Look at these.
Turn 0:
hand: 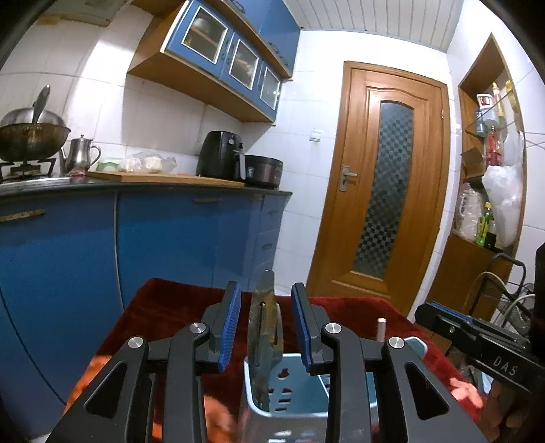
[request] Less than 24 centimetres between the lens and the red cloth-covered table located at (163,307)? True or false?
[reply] false
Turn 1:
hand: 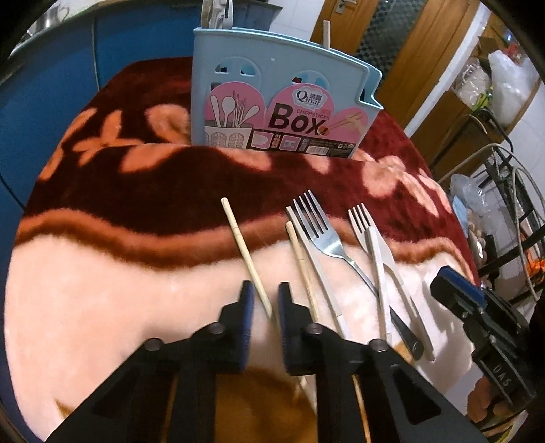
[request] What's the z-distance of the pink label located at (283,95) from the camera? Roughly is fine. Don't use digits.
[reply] fourteen centimetres
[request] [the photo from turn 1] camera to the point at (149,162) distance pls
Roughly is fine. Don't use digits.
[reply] fifteen centimetres
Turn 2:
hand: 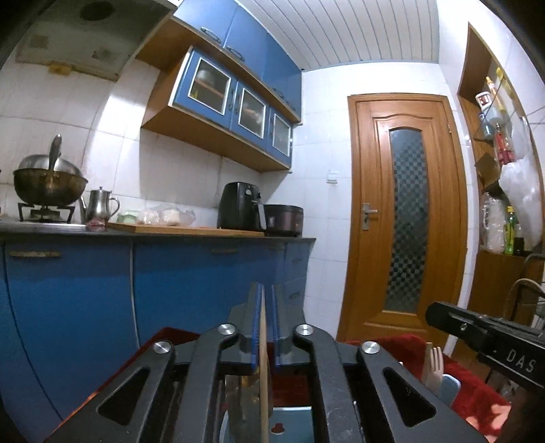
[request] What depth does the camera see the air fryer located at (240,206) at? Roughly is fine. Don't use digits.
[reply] one hundred fourteen centimetres
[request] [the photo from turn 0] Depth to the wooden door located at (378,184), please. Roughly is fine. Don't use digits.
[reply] one hundred twenty-seven centimetres
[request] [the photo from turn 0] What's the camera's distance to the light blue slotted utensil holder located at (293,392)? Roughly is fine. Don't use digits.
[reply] sixteen centimetres
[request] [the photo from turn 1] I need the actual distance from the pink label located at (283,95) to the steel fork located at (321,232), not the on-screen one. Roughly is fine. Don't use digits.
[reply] eleven centimetres
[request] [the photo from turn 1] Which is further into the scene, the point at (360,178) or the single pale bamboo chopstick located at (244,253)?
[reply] the point at (360,178)
